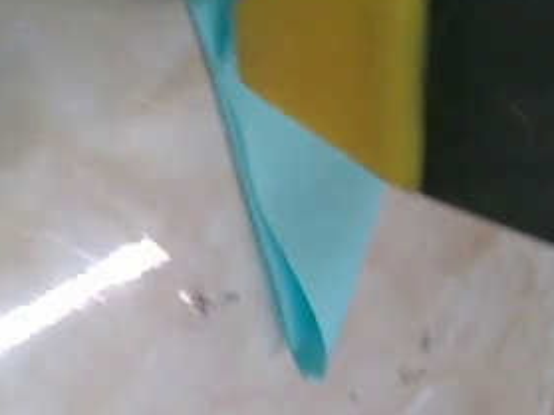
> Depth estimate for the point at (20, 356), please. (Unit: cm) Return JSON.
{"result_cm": 13.8}
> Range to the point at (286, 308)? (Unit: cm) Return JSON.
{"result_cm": 17.7}
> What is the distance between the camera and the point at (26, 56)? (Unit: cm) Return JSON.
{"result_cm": 12.8}
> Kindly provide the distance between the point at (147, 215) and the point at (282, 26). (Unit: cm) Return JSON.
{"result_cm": 4.9}
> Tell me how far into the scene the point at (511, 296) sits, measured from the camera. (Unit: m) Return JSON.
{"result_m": 0.243}
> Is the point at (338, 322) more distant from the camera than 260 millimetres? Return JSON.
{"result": false}
